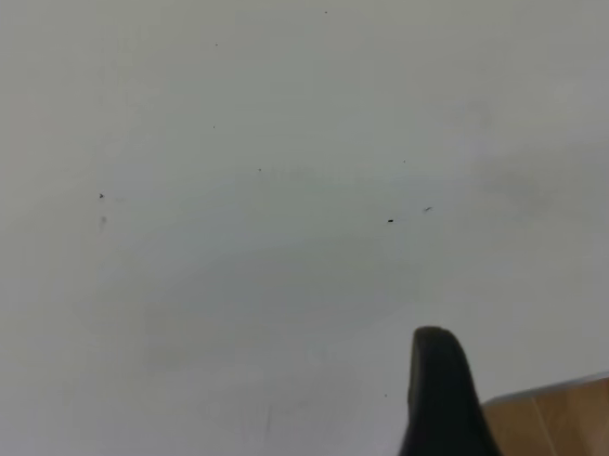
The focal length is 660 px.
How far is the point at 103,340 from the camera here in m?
0.439

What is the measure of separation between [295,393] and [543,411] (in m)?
0.157

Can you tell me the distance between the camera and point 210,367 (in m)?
0.429

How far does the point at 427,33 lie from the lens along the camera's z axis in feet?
1.773

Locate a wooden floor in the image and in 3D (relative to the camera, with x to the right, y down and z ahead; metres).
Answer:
(575,432), at (0.176, 0.133, 0.434)

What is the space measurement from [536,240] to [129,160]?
0.299 metres

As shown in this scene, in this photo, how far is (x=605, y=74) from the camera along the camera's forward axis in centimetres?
51.5

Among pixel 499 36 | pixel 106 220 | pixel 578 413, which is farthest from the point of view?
pixel 499 36

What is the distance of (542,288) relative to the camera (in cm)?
44.3

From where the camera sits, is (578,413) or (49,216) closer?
(578,413)

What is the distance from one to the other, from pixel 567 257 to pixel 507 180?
0.225 feet

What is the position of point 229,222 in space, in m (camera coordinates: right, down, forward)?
(-0.054, -0.004, 0.473)

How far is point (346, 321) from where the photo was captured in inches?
17.26

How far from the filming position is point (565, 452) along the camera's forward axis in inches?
17.14

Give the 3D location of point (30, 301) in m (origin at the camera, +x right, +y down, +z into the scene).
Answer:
(-0.184, 0.050, 0.453)

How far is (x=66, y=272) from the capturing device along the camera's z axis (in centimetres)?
46.1

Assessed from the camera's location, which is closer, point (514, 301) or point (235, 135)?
point (514, 301)

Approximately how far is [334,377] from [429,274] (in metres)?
0.096
